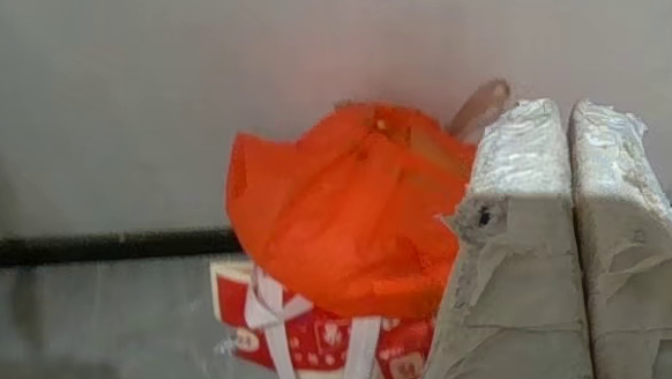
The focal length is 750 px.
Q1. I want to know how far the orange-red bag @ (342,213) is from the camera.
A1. 62.0 cm

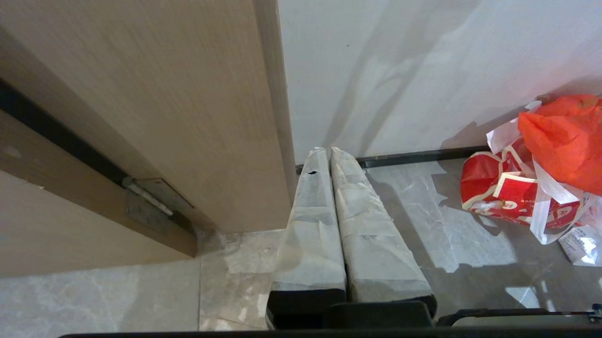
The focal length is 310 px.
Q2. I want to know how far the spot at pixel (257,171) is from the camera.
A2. 46.8 cm

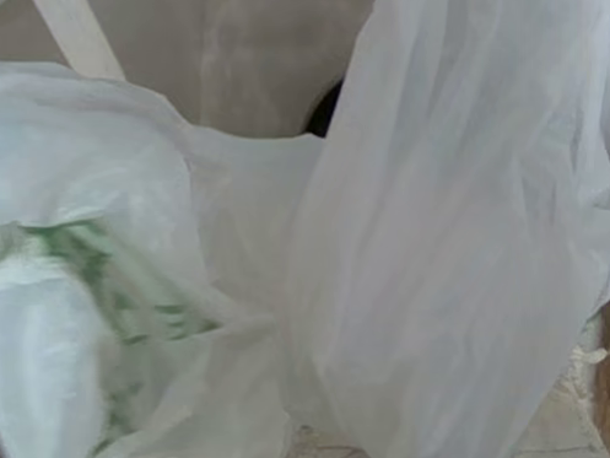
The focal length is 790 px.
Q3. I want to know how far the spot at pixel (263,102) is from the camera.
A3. 101.3 cm

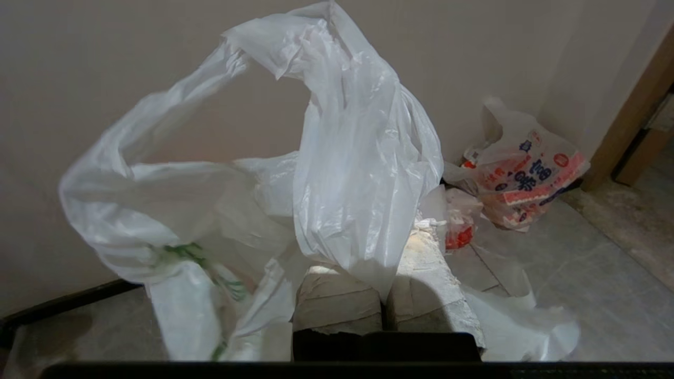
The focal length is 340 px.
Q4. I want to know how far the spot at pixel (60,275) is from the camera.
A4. 83.9 cm

